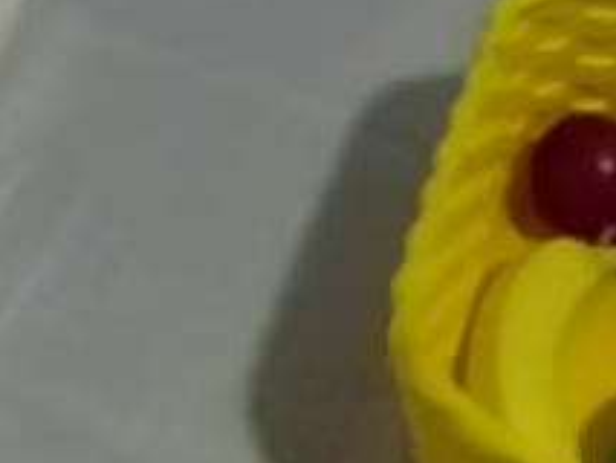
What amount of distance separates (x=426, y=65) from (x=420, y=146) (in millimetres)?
51

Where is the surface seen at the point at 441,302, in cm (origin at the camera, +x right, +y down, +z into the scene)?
(4.2, 2.2, 35.4)

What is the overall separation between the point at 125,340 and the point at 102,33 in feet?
0.56

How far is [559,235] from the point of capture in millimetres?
438

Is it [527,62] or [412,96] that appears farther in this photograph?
[412,96]

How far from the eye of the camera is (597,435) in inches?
15.31

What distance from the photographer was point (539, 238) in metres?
0.43

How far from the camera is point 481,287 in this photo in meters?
0.41

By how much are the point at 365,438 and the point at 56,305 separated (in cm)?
13.2

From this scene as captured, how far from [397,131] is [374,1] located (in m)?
0.09

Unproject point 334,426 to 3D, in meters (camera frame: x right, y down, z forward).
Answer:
(0.009, 0.069, 0.394)

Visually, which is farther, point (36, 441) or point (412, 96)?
point (412, 96)

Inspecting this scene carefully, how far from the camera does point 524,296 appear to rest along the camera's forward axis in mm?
400

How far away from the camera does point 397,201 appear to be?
1.503ft

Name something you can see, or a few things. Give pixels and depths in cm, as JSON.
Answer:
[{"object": "small red fruit", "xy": [588, 175], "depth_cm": 43.0}, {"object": "banana", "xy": [545, 334], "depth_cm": 39.4}]

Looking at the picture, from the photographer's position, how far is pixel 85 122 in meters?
0.49

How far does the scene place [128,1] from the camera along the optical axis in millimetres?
535

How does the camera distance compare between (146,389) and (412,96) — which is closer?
(146,389)
